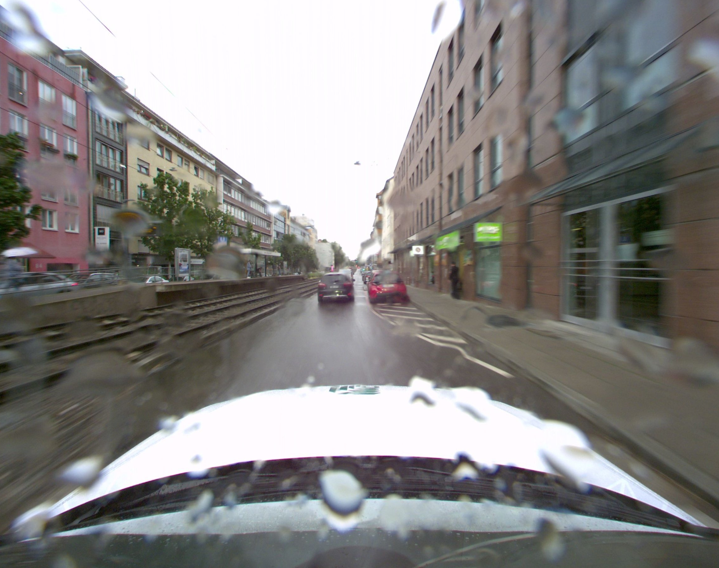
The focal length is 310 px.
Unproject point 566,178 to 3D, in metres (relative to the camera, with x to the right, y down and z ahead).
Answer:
(4.69, -2.37, 6.99)

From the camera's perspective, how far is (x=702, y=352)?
4.28 meters

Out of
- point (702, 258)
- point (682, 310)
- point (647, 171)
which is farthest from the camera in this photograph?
point (647, 171)

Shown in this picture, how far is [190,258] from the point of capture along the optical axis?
2073cm

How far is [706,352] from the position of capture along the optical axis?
4.25 metres

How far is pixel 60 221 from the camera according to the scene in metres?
21.8

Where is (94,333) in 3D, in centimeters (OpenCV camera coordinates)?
(-747, 136, 845)

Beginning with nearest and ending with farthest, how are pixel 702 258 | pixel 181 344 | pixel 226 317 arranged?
pixel 702 258 → pixel 181 344 → pixel 226 317

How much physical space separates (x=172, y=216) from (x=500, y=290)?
31.3 metres

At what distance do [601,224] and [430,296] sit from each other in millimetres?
10131

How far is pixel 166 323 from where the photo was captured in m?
9.67

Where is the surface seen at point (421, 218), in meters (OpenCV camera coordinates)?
(4.75, -5.01, 23.35)

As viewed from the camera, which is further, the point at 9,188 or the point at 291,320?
the point at 9,188

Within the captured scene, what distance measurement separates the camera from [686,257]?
442 centimetres

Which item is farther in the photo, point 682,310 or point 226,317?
point 226,317

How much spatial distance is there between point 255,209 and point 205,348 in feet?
201

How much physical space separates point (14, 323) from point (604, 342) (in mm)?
14793

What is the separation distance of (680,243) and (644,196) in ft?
3.54

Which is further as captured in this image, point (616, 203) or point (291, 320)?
point (291, 320)

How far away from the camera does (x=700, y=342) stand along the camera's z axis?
170 inches

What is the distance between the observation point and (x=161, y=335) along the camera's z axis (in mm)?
8388

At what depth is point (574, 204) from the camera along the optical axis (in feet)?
22.5

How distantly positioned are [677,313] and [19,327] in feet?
50.5
